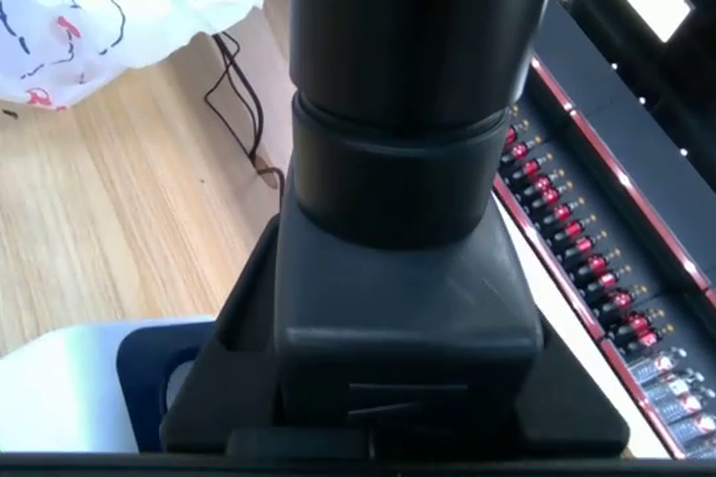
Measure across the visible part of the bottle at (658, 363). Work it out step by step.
True size ≈ 20.6 cm
Endpoints: (632, 375), (686, 351)
Size in pixels = √((686 - 632)² + (375 - 351)²) = 59 px
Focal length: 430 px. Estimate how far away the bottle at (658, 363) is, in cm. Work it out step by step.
Depth = focal length · true size / size in pixels = 430 · 20.6 / 59 = 150.1 cm
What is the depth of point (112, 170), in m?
0.247
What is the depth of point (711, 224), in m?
1.569
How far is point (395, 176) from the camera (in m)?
0.063
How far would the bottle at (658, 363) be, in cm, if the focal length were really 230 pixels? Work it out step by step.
Depth = focal length · true size / size in pixels = 230 · 20.6 / 59 = 80.3 cm
